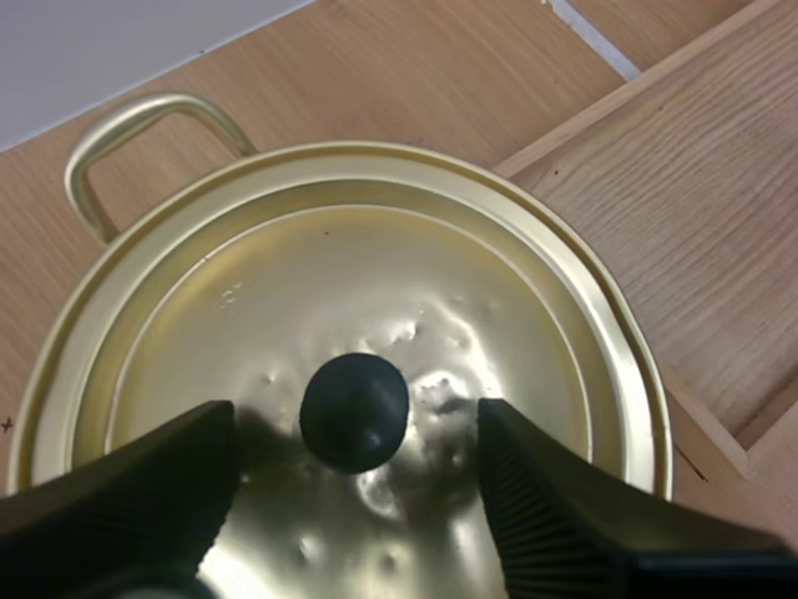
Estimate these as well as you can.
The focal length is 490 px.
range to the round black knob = 0.103 meters
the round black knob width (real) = 0.023 meters
